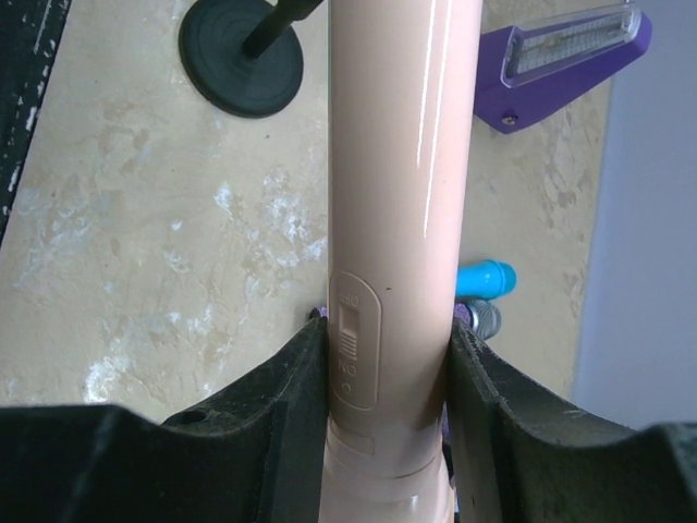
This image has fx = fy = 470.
(1) Distance of the point at (112, 51) from the lens?
Solution: approximately 39.0 centimeters
(2) How much distance separates the camera from the point at (65, 116)?
Solution: approximately 37.4 centimeters
(3) Measure the point at (528, 277) to the point at (613, 173), straight line.
Solution: approximately 26.7 centimeters
(4) Based on this photo, what's the distance between the point at (65, 116) and the point at (420, 136)?
Solution: approximately 36.9 centimeters
(5) depth from camera for the point at (542, 302)
Solution: approximately 65.5 centimeters
(6) Kindly provide the distance between the point at (112, 51) and the point at (542, 302).
Solution: approximately 57.9 centimeters
(7) Along the optical axis, what's the offset from the point at (528, 277) to the point at (613, 173)?
Solution: approximately 9.9 centimeters
